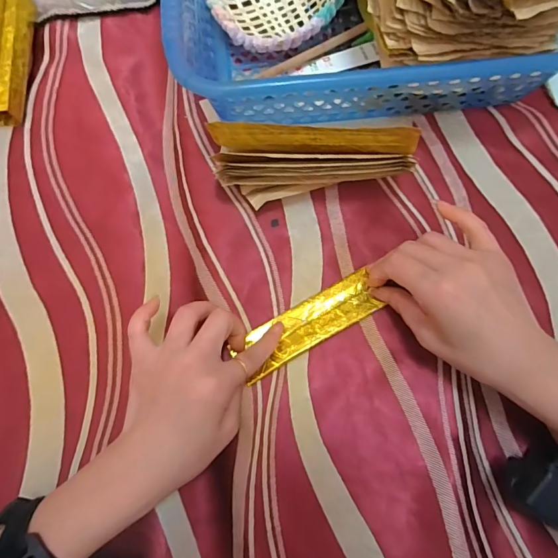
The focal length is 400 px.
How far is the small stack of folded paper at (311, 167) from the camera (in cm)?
31.4
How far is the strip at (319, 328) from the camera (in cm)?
31.7
